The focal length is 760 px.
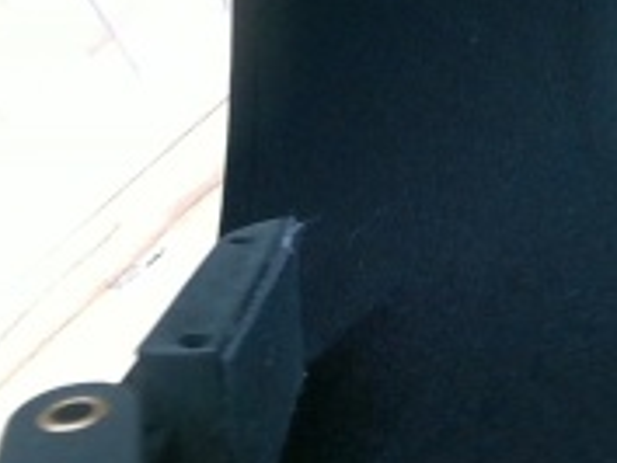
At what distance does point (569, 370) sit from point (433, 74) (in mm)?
98

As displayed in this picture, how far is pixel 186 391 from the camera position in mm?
72

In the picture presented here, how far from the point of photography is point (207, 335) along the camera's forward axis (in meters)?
0.074

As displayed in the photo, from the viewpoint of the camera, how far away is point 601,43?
0.170 meters

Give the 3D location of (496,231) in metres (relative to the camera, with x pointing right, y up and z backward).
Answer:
(0.037, 0.000, -0.146)

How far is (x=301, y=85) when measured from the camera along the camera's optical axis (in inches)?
7.43

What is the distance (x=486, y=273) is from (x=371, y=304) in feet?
0.072

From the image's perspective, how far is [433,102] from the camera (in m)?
0.174

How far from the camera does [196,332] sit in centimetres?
7.5

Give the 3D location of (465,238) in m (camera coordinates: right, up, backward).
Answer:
(0.032, -0.001, -0.149)

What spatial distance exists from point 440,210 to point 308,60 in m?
0.056

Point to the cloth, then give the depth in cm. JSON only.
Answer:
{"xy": [549, 165], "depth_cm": 15.6}

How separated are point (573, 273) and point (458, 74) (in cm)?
7.0

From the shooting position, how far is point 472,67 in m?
0.175

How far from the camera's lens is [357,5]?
7.38 inches
